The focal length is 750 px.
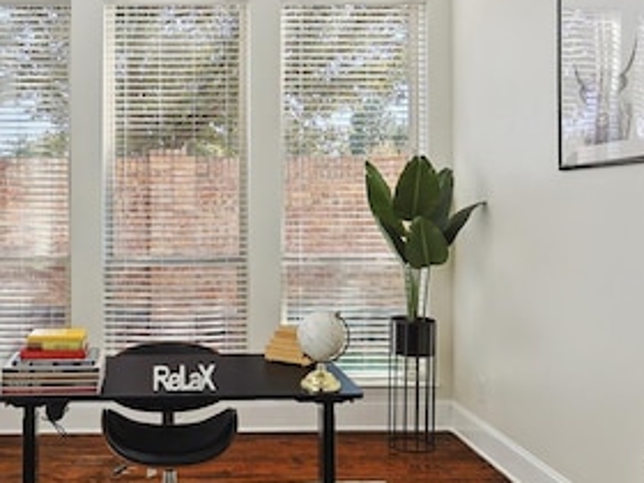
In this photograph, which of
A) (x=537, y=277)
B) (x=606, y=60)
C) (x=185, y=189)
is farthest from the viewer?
(x=185, y=189)

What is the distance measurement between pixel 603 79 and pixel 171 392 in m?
2.08

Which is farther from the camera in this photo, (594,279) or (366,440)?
(366,440)

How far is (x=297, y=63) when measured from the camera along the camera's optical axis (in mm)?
4625

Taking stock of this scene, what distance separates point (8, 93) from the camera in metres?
4.29

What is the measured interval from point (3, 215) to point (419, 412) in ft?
9.21

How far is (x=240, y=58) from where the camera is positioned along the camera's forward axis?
4.57 m

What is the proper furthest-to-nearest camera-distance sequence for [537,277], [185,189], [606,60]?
[185,189]
[537,277]
[606,60]

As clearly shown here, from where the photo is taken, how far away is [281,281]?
465 cm

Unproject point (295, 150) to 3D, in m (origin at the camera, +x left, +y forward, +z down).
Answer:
(0.18, 4.63, -0.56)

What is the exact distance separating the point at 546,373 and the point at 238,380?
1.66m

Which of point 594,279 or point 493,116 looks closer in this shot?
point 594,279

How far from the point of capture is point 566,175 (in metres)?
3.51

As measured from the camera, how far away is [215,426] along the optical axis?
290cm

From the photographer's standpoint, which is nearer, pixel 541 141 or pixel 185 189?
pixel 541 141

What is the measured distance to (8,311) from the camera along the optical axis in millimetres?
4359

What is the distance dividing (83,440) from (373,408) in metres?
1.75

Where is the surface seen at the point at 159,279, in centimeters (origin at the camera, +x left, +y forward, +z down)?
(100, 452, 24)

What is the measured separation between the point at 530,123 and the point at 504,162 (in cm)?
33

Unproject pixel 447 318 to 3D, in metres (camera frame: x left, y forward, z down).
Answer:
(-0.73, 4.84, 0.46)

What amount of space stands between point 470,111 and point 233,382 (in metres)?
2.56

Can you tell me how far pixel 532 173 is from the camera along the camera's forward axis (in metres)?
3.81

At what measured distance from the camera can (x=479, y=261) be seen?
4426mm
